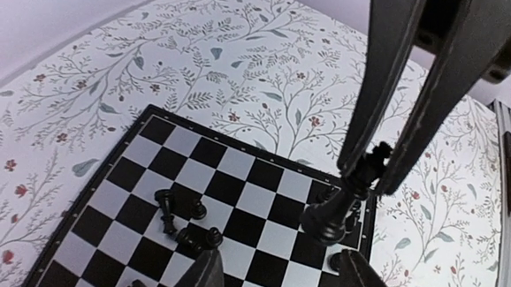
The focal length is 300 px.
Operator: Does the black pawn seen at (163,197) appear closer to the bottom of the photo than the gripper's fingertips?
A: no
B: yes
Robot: A
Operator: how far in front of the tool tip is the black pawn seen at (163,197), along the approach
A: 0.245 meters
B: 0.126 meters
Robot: B
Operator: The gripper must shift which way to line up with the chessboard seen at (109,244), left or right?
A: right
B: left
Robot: B
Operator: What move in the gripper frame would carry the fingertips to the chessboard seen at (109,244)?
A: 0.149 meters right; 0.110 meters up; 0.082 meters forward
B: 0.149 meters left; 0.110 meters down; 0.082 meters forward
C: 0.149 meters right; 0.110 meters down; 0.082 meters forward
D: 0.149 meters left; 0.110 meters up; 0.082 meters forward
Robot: B
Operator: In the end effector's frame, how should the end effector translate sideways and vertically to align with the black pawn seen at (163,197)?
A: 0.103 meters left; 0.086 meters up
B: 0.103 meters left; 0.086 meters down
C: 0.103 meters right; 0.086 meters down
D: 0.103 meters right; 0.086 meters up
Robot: B
